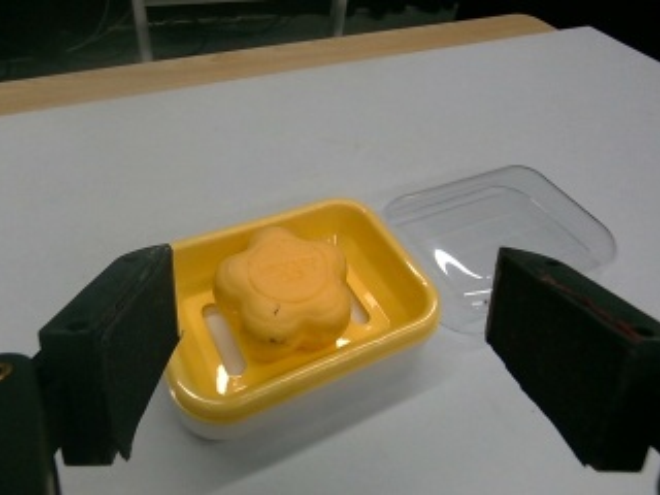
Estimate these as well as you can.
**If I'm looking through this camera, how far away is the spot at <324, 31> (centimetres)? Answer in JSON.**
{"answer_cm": 187.8}

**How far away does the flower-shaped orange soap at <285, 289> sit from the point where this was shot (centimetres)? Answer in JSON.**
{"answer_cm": 19.5}

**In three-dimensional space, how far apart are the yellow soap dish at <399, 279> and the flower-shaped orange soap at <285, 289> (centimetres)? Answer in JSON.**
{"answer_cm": 6.8}

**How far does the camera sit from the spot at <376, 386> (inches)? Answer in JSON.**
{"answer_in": 8.7}

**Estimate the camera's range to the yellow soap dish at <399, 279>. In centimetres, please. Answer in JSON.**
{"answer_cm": 23.5}

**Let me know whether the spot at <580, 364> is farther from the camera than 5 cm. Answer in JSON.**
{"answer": true}

